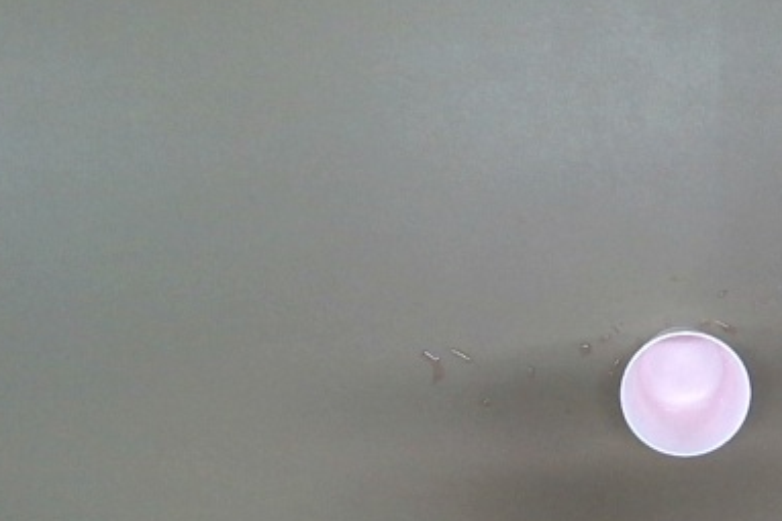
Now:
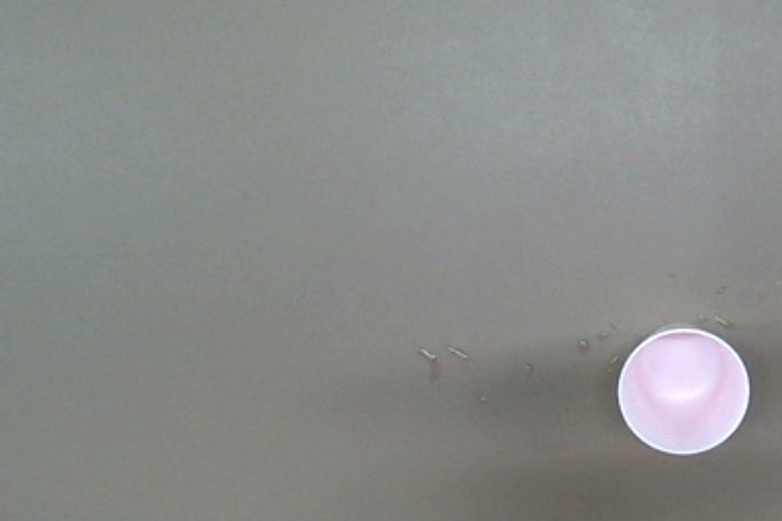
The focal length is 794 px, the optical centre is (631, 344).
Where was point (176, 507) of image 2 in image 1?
[179, 507]
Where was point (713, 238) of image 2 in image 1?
[715, 242]
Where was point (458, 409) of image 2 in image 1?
[461, 411]
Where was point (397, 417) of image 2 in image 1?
[400, 419]
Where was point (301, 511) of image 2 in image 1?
[303, 512]
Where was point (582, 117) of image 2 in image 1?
[586, 122]
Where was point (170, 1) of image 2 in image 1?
[178, 4]
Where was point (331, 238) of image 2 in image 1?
[336, 240]
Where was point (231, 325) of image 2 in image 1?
[236, 327]
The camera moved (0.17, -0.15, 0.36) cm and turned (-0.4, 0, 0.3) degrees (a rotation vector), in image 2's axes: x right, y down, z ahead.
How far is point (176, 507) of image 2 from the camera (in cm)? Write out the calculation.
Match in image 1: (179, 507)
Lens distortion: small
Corrected for the turn = (179, 507) rotated by (0.4, 0, -0.3) degrees = (180, 504)
Disparity in x = 180 − 176 = 4 px, too small to triangulate
Depth by eye ≈ 56.5 cm
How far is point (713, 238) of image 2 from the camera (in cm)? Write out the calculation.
Match in image 1: (715, 242)
Lens distortion: small
Corrected for the turn = (715, 242) rotated by (0.4, 0, -0.3) degrees = (715, 236)
Disparity in x = 715 − 713 = 2 px, too small to triangulate
Depth by eye ≈ 52.9 cm
